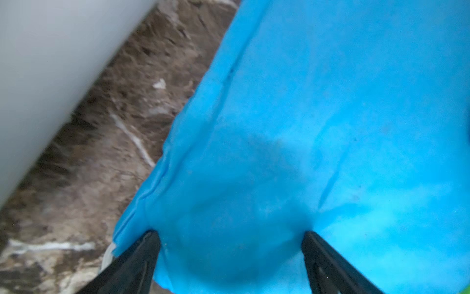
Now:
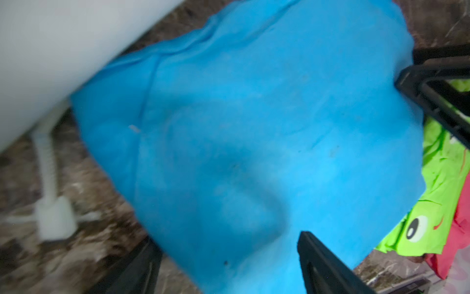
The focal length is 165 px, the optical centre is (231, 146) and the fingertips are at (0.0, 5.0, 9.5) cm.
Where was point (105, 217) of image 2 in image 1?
[98, 247]
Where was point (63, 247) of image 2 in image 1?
[70, 269]
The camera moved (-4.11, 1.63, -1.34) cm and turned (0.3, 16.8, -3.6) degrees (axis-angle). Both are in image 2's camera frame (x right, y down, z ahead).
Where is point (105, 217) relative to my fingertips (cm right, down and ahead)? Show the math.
In image 1: (98, 247)
Lens distortion: small
Corrected for the turn = (98, 247) rotated by (-0.3, -16.8, 3.6) degrees = (-22, 274)
Parallax in x = -22 - 105 = -127 px
Pixels from centre = -22 - 231 = -253 px
Depth = (focal length * move right - pixels from centre * move ahead) / parallax = (165 * (-4.11) - (-253) * (-1.34)) / (-127) = (-678.15 - 339.02) / (-127) = -1017.17 / (-127) = 8.0 cm
Right of the camera ≈ -6.1 cm
Down from the camera ≈ 3.3 cm
Offset = (right, down, depth) - fingertips = (-6.1, 3.3, 8.0) - (0.0, 5.0, 9.5) = (-6.1, -1.7, -1.5) cm
Between the fingers? no
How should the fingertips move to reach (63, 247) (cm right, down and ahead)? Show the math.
In image 1: (70, 269)
Lens distortion: small
Corrected for the turn = (70, 269) rotated by (-0.3, -16.8, 3.6) degrees = (-83, 314)
Parallax in x = -83 - 63 = -146 px
Pixels from centre = -83 - 231 = -314 px
Depth = (focal length * move right - pixels from centre * move ahead) / parallax = (165 * (-4.11) - (-314) * (-1.34)) / (-146) = (-678.15 - 420.76) / (-146) = -1098.91 / (-146) = 7.5 cm
Right of the camera ≈ -7.7 cm
Down from the camera ≈ 4.4 cm
Offset = (right, down, depth) - fingertips = (-7.7, 4.4, 7.5) - (0.0, 5.0, 9.5) = (-7.7, -0.6, -2.0) cm
Between the fingers? no
